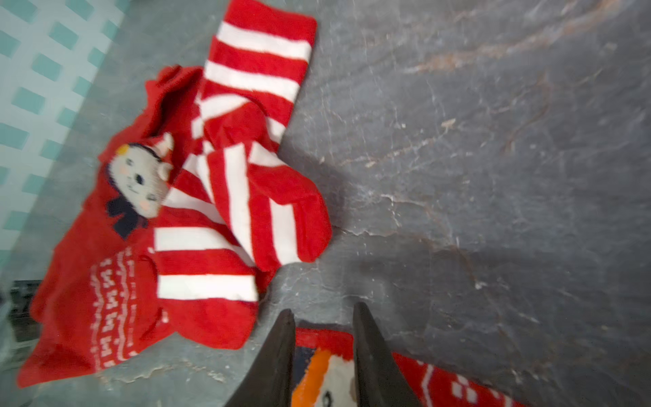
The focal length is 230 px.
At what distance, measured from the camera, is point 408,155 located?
0.134 metres

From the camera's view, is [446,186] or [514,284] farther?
[446,186]

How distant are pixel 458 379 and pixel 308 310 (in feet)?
0.248

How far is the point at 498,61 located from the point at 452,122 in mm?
40

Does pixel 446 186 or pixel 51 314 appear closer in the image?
pixel 446 186

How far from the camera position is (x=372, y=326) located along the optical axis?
0.085m

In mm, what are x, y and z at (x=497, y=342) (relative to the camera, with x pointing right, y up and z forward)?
(76, -58, 97)

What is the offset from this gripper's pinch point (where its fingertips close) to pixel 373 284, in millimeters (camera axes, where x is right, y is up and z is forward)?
(28, 7, 28)

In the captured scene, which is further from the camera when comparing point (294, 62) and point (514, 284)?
point (294, 62)

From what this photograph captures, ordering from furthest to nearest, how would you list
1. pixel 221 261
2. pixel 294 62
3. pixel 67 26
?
pixel 67 26 > pixel 294 62 > pixel 221 261

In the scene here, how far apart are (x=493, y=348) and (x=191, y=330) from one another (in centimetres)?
16.6

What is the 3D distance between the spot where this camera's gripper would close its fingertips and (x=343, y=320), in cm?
3.3

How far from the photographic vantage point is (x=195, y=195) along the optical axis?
0.167 meters

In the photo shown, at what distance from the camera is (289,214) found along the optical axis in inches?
5.33

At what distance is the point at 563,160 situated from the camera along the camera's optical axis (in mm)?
105

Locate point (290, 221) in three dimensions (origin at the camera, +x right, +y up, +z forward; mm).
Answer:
(-18, -13, 135)

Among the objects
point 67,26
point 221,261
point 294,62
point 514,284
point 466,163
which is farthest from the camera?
point 67,26

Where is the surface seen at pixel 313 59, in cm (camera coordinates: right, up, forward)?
(-0.5, 10.5, 18.6)

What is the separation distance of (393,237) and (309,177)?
66mm

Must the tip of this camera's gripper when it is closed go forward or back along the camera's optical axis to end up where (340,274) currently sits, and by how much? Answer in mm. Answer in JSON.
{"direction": "forward", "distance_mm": 36}

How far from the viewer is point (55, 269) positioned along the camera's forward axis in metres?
0.250

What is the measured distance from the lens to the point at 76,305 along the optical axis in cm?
19.7

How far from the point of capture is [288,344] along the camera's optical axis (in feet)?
0.288

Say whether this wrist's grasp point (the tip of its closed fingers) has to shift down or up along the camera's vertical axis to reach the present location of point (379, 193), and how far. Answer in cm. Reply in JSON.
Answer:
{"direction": "up", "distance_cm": 5.3}

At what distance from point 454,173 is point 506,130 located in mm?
32

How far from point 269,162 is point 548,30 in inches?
6.56

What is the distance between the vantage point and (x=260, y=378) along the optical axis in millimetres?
65
